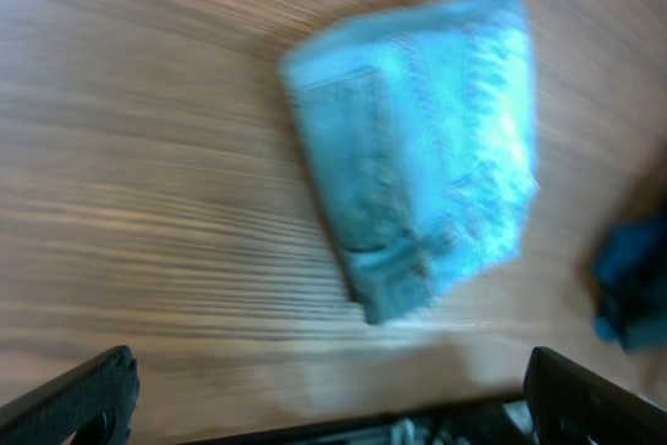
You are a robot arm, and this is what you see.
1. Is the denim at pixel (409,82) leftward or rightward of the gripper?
Right, judging by the image.
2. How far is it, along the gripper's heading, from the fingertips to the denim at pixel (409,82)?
20.4 cm more.
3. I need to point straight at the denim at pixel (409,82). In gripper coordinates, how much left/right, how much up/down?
It's 4.9 cm right and 4.0 cm up.
